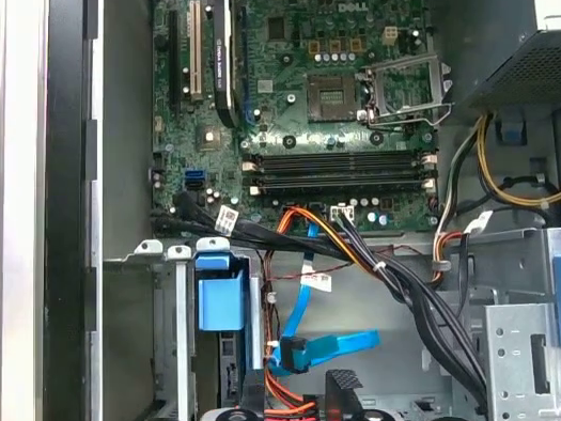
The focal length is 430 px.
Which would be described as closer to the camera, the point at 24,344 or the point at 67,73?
the point at 67,73

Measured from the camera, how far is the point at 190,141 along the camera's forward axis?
372 mm

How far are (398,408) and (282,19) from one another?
1.158ft

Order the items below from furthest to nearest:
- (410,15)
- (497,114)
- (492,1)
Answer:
(410,15) → (497,114) → (492,1)

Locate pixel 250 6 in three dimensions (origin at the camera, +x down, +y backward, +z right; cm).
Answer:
(-18.4, -38.8, -2.7)

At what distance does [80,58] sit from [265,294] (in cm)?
18.1

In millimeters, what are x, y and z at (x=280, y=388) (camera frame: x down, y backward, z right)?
(114, -267, 0)

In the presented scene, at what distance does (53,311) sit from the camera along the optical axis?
0.659 ft

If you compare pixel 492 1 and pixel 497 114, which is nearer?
pixel 492 1

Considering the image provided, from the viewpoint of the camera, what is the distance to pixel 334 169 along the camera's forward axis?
0.358 meters

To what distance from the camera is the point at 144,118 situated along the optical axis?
0.355 metres

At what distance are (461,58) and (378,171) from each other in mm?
105

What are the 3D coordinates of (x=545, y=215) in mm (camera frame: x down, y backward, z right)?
(4, -317, 197)

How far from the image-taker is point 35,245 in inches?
15.11

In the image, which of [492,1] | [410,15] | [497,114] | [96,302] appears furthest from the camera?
[410,15]

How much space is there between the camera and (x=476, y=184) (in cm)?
37.2

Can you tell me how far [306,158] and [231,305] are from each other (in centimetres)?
17.8

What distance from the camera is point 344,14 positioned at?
0.384 meters

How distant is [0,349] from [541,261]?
431 millimetres

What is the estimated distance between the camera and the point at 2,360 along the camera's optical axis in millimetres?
371

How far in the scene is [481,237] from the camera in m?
0.275

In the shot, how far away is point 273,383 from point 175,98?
248 millimetres

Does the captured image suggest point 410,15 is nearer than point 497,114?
No
